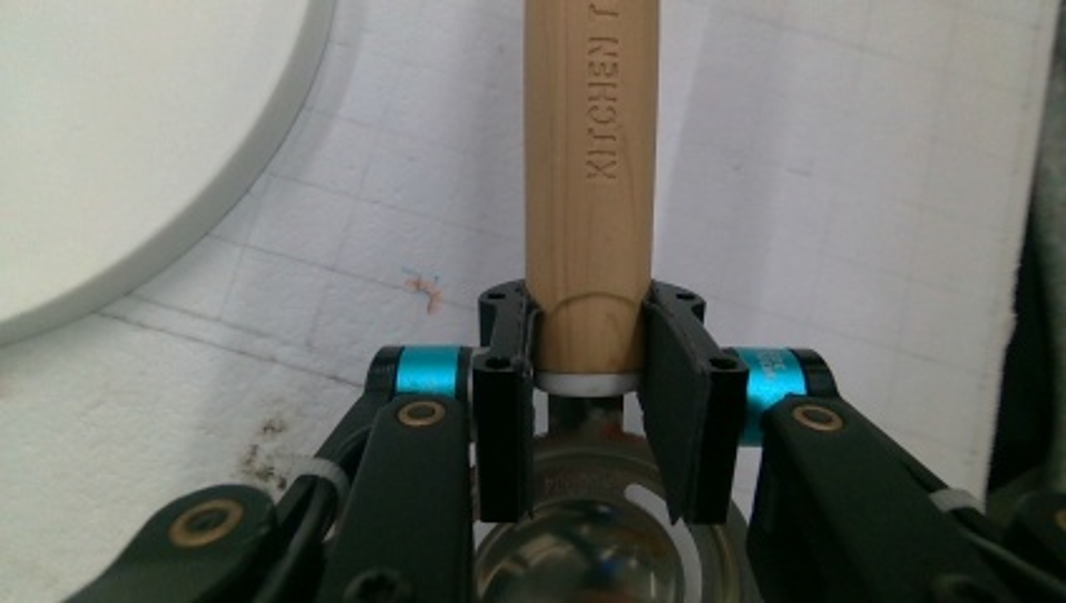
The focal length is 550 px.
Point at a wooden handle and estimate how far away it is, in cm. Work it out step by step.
Position in the image: (594, 36)
Endpoints: (526, 187), (652, 187)
Size in the image = 652 − 526 = 126 px
Actual size ≈ 2.1 cm
Depth = focal length × actual size ÷ size in the image = 550 × 2.1 ÷ 126 = 9.2 cm
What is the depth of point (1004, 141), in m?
0.147
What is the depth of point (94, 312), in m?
0.135
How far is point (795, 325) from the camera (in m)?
0.138
